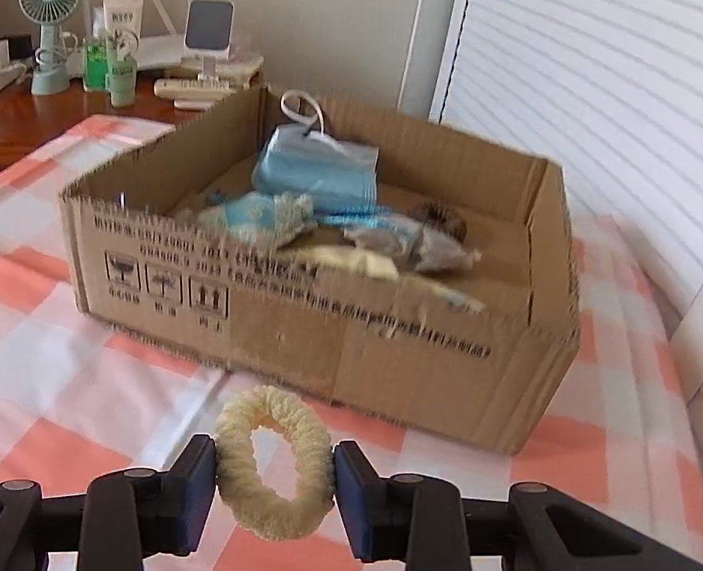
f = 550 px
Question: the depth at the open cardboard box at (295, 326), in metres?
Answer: 0.248 metres

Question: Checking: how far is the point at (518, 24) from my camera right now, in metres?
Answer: 0.724 metres

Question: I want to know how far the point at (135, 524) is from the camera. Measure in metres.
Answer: 0.073 metres

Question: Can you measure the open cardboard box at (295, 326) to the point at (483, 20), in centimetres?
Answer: 78.5 centimetres

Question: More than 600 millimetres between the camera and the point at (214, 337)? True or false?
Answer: false

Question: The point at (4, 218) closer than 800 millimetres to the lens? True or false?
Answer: true

